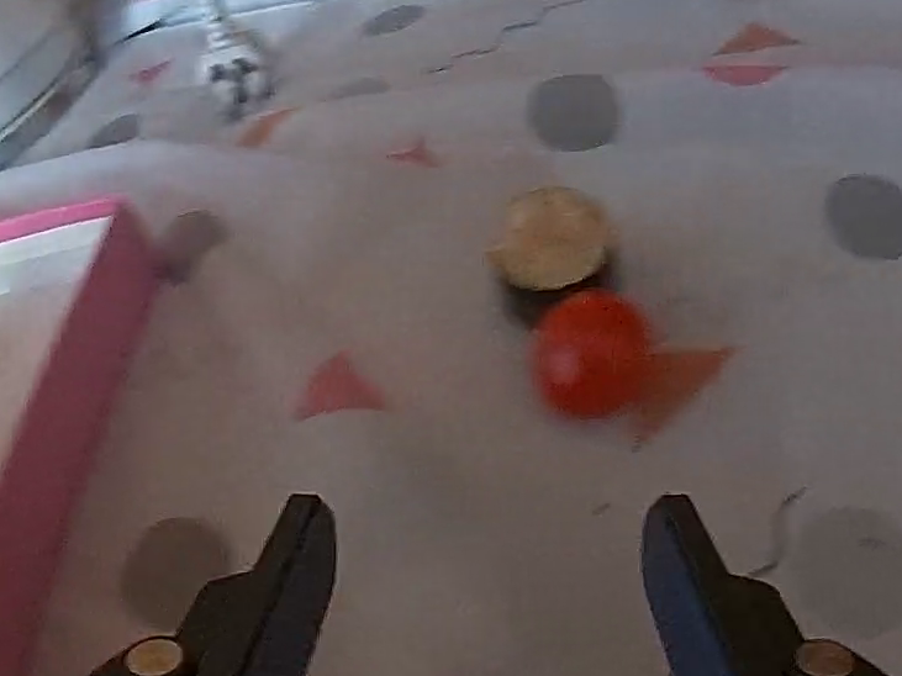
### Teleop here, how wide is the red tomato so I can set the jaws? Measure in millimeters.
27

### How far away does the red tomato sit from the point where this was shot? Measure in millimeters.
172

